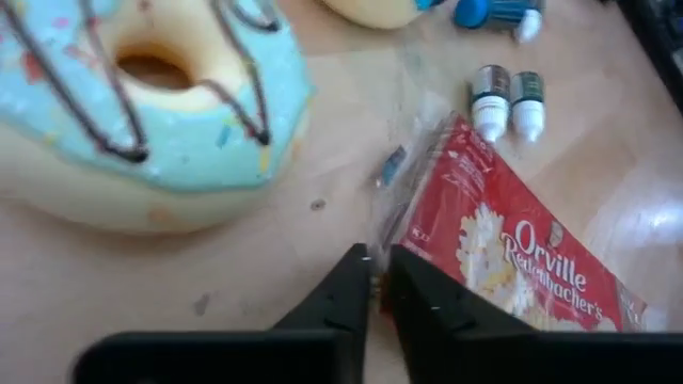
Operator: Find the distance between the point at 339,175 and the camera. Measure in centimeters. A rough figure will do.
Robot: about 12 cm
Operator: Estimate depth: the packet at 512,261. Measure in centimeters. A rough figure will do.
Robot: about 13 cm
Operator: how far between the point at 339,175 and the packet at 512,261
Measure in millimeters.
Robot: about 76 mm
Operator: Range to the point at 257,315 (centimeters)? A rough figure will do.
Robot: about 9 cm
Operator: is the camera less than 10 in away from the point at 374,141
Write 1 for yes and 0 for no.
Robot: 1
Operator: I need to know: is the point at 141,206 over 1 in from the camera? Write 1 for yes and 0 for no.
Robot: 1
